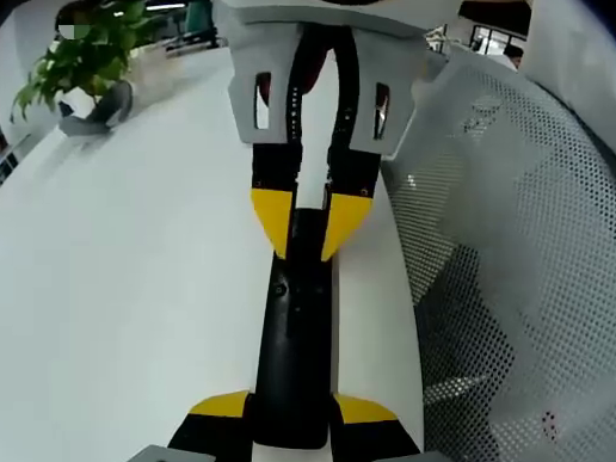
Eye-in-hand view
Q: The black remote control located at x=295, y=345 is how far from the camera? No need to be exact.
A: About 5 inches.
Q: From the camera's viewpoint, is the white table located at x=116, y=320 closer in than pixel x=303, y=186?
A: Yep
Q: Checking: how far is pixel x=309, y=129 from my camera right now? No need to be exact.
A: 12 inches.
